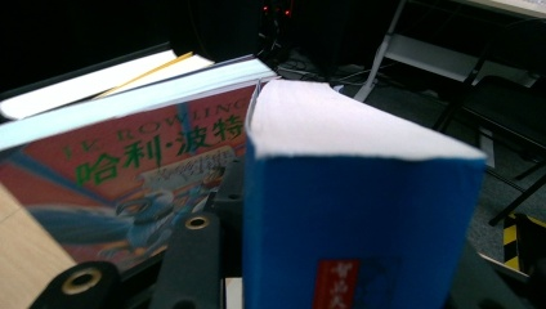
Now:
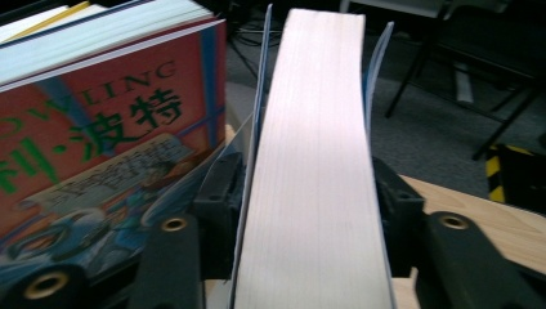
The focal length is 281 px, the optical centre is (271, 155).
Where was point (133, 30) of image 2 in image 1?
[228, 79]
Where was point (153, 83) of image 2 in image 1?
[231, 110]
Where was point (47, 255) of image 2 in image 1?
[132, 218]
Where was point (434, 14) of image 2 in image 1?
[462, 79]
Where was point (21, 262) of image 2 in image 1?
[119, 218]
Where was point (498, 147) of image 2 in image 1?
[518, 216]
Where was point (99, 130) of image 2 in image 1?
[192, 137]
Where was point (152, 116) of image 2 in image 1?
[223, 132]
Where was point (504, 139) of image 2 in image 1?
[525, 210]
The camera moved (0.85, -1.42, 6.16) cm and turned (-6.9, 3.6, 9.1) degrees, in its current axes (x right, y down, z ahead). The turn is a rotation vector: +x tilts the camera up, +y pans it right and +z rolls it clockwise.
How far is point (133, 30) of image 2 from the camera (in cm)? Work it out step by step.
Match in image 1: (228, 79)
Lens distortion: small
Corrected for the turn = (228, 79) rotated by (6.9, -3.6, -9.1) degrees = (193, 50)
Parallax in x = 193 - 133 = 60 px
Pixels from centre = 193 - 271 = -78 px
Depth = (focal length * move right - pixels from centre * move ahead) / parallax = (281 * 0.85 - (-78) * 6.16) / 60 = (238.85 - (-480.48)) / 60 = 719.33 / 60 = 12.0 cm
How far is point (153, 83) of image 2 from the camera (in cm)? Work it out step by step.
Match in image 1: (231, 110)
Lens distortion: small
Corrected for the turn = (231, 110) rotated by (6.9, -3.6, -9.1) degrees = (202, 82)
Parallax in x = 202 - 153 = 49 px
Pixels from centre = 202 - 271 = -69 px
Depth = (focal length * move right - pixels from centre * move ahead) / parallax = (281 * 0.85 - (-69) * 6.16) / 49 = (238.85 - (-425.04)) / 49 = 663.89 / 49 = 13.5 cm
